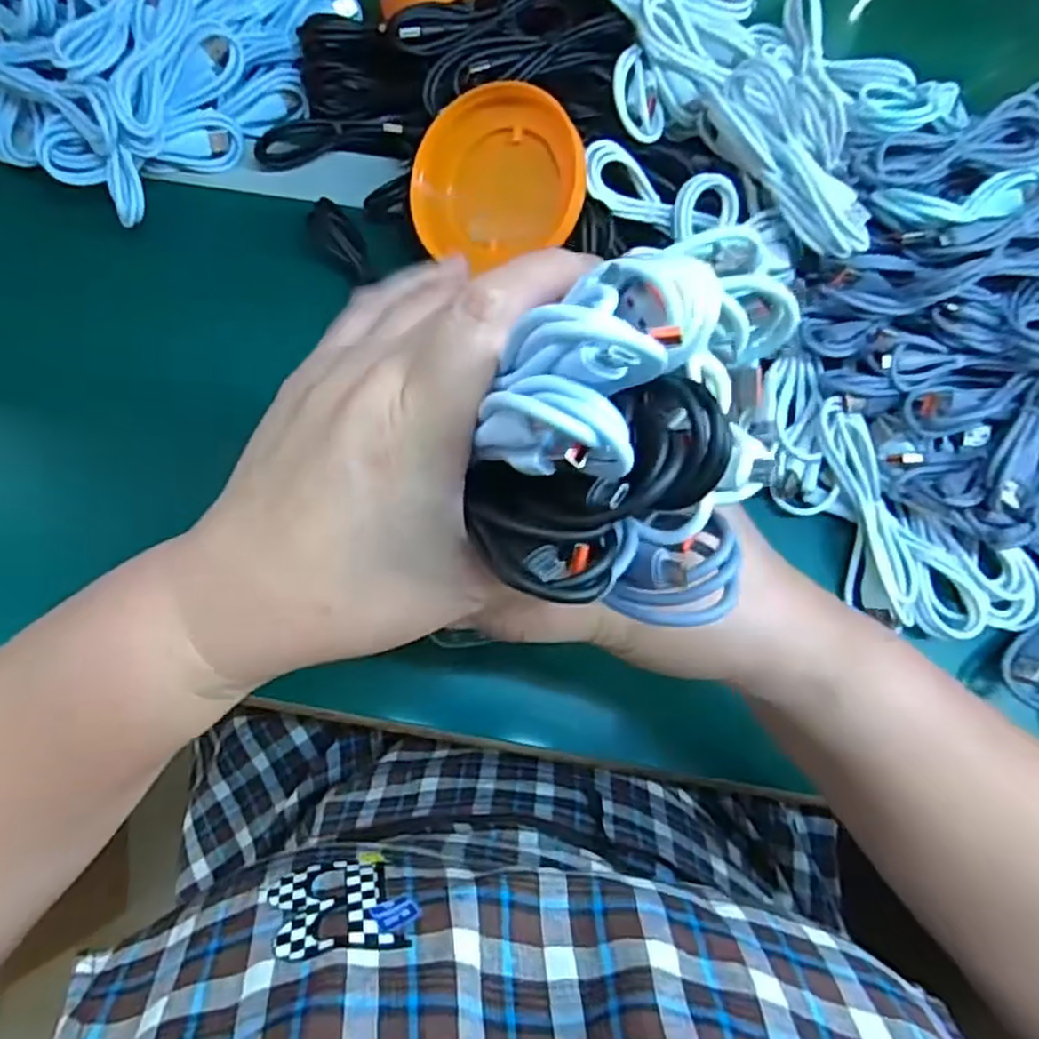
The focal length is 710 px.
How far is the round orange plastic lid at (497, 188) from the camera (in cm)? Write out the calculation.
Edges: (492, 82), (492, 268)
Actual size ~ 10.0 cm
Size in the image = 268 - 82 = 186 px
Depth = focal length * actual size / size in the image = 710 * 10.0 / 186 = 38.2 cm
